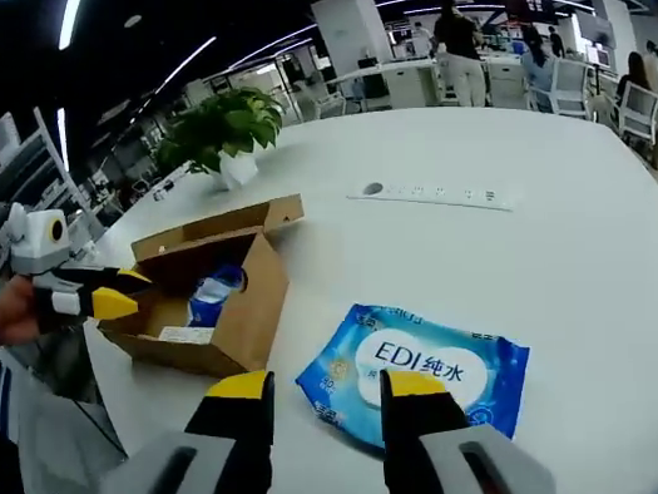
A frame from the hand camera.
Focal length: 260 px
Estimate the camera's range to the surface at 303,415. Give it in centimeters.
21.6 cm
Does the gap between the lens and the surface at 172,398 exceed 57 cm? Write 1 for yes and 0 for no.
0
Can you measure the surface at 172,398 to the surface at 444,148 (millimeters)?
681 mm
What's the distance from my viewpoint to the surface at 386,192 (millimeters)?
456 mm
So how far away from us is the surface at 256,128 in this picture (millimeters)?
620 mm
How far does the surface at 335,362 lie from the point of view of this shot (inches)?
8.3 in
